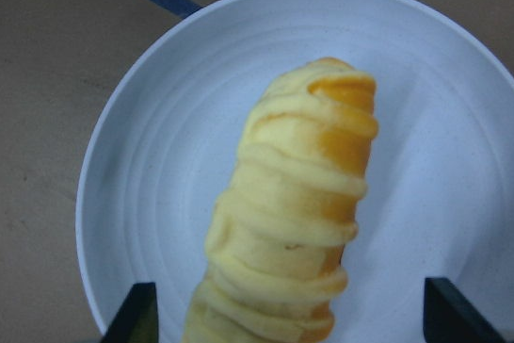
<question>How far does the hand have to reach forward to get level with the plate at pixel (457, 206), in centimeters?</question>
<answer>Around 3.7 cm forward.</answer>
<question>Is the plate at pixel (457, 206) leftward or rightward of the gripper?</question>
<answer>That's right.</answer>
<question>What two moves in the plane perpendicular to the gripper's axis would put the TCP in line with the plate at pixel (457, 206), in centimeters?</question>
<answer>Move the gripper 7.8 cm right and 2.1 cm up.</answer>
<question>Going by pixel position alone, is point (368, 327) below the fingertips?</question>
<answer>Yes.</answer>
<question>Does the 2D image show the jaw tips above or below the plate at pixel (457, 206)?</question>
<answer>In the 2D image, the jaw tips are below the plate at pixel (457, 206).</answer>
